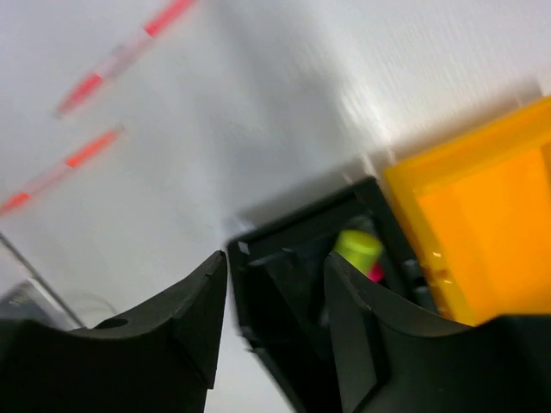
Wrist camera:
(1) I want to know how far pixel column 179, row 64 is from the camera. Give it in cm. No need to be exact.
Solution: 24 centimetres
(2) I want to know how far pixel column 388, row 254 is from the camera. Give it in cm. No need to be exact.
Solution: 21 centimetres
(3) I want to know how far pixel column 171, row 370 is from the camera. Give it in cm. No need to be exact.
Solution: 7 centimetres
(4) I want to know how far pixel column 417, row 18 is from the camera. Give it in cm. No need to be exact.
Solution: 22 centimetres
(5) I want to know how far pixel column 202, row 376 is from the camera. Give it in cm. No need to be exact.
Solution: 10 centimetres
